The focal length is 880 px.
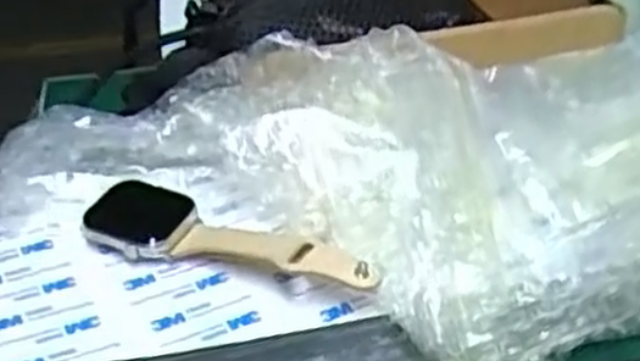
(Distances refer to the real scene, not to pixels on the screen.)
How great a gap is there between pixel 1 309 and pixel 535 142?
23.4cm

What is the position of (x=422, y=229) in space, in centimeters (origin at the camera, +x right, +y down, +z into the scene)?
(3.8, 1.8, 32.3)

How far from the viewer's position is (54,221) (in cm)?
38.0

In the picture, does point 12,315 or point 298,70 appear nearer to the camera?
point 12,315

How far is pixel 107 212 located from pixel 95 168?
0.03 meters

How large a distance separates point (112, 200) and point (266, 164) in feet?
0.22

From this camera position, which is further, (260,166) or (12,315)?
(260,166)

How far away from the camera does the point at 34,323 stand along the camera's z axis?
32.7 cm

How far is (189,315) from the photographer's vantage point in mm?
331

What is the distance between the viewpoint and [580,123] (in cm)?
40.1

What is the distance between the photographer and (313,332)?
0.32 metres

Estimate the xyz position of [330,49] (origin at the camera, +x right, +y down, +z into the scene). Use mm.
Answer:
(5, -60, 406)

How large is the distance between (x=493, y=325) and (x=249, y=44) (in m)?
0.17

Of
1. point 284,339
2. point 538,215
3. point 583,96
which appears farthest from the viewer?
point 583,96

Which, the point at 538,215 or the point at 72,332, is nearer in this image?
the point at 72,332

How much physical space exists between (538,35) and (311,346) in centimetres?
20.7

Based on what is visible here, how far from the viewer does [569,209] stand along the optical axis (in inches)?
14.46

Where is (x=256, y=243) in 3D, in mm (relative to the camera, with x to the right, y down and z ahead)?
(-25, 25, 349)

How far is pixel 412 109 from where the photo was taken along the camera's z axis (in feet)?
1.20

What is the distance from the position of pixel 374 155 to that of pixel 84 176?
13.1cm

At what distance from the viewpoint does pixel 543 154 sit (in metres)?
0.39

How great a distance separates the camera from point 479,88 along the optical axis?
407 millimetres

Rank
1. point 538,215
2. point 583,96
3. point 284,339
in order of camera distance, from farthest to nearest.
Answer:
1. point 583,96
2. point 538,215
3. point 284,339
